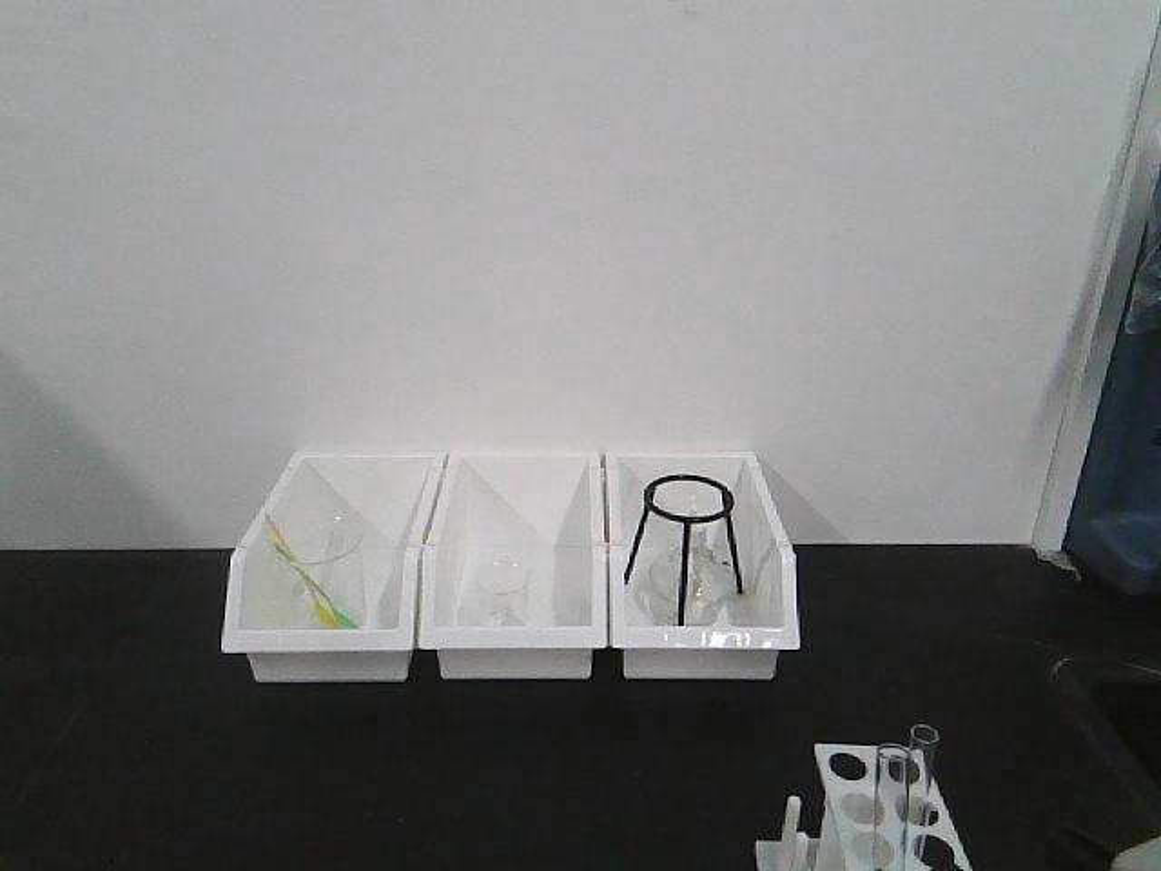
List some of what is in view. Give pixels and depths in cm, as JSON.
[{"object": "grey-blue pegboard drying rack", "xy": [1112, 539], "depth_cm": 88.5}, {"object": "yellow green stirring rod", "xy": [323, 608], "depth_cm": 83.7}, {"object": "small clear glass dish", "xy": [499, 587], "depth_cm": 87.4}, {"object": "clear glass beaker", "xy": [327, 543], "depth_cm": 92.5}]
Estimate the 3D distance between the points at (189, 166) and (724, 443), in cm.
56.7
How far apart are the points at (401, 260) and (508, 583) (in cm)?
32.8
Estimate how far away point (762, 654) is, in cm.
74.3
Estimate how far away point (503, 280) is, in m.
0.84
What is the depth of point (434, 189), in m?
0.81
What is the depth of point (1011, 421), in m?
0.91
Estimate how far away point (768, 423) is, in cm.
90.0
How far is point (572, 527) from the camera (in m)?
0.94
